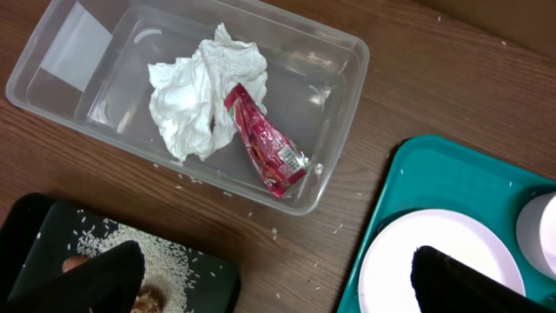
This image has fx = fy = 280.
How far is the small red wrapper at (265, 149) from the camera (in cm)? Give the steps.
Real size ~ 13.0 cm
Opposite edges: (224, 102), (295, 183)
Size in the image = sqrt((295 - 224)**2 + (183 - 102)**2) = 108 px
Distance from the camera = focal length * real size / size in the image = 280 * 13.0 / 108 = 33.7 cm
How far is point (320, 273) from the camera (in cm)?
34.3
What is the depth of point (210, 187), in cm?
36.0
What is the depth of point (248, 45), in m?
0.346
